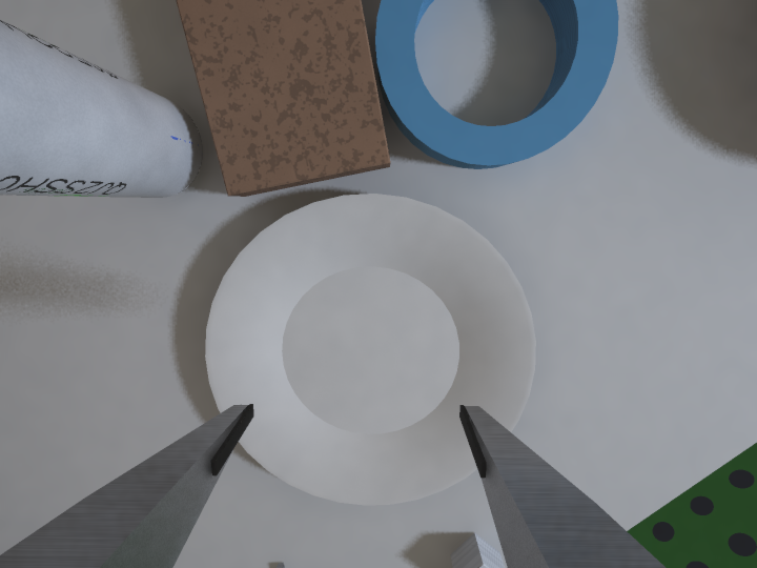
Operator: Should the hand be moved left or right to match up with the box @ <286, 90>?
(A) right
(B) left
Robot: (B) left
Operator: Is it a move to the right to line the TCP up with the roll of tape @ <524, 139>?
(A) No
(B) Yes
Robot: (B) Yes
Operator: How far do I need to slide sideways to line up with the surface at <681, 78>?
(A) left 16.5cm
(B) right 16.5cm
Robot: (B) right 16.5cm
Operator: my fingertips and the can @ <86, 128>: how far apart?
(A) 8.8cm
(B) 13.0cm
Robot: (B) 13.0cm
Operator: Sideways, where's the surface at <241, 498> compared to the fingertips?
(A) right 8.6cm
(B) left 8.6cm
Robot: (B) left 8.6cm
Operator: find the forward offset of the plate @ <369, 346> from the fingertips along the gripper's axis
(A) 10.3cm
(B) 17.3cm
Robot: (A) 10.3cm
